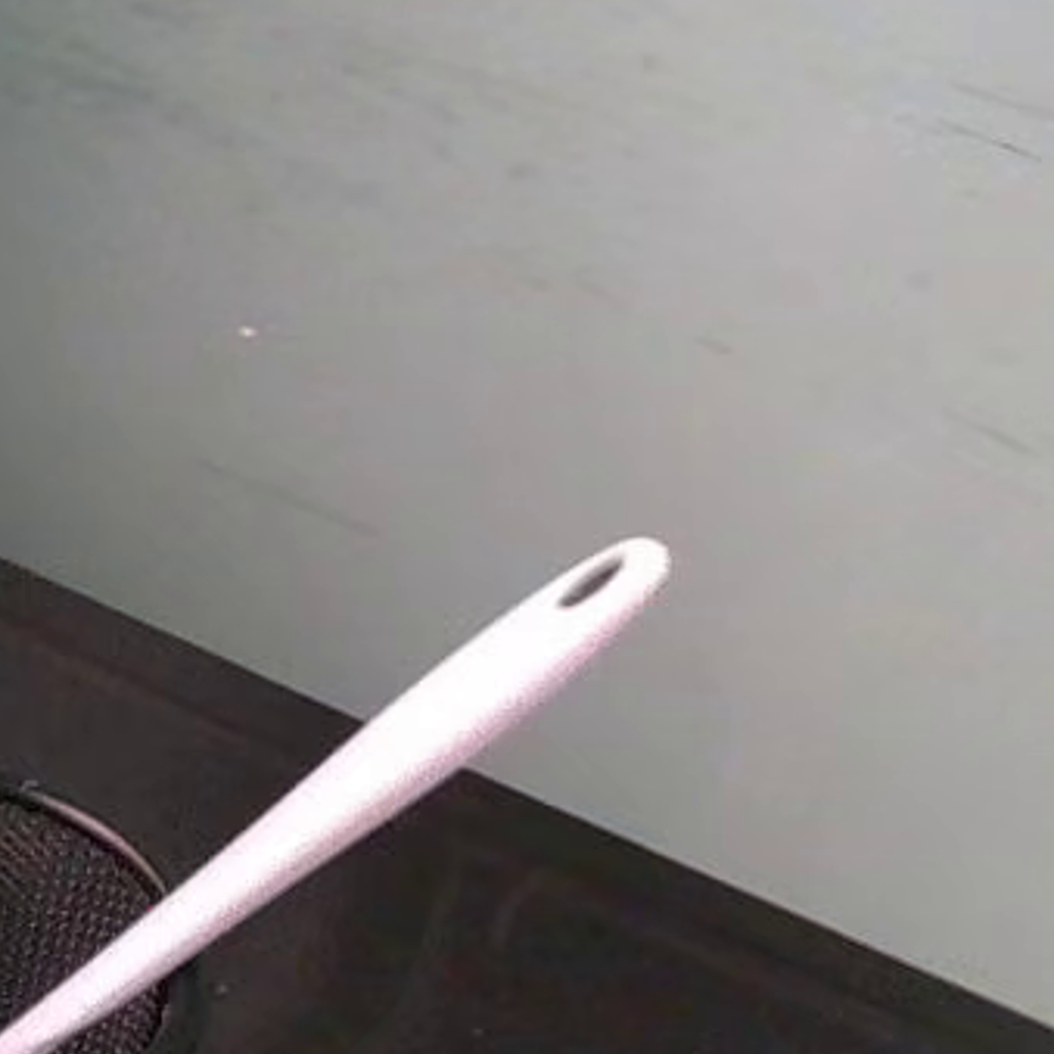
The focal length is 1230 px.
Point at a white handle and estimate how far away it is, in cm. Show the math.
Location: (517, 663)
Opposite edges: (310, 776), (357, 837)
Size in pixels = √((357 − 310)² + (837 − 776)²) = 77 px
Real size ≈ 1.1 cm
Depth = focal length × real size ÷ size in pixels = 1230 × 1.1 ÷ 77 = 17.6 cm
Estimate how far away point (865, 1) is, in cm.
59.0
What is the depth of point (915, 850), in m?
0.74
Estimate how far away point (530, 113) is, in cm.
65.4
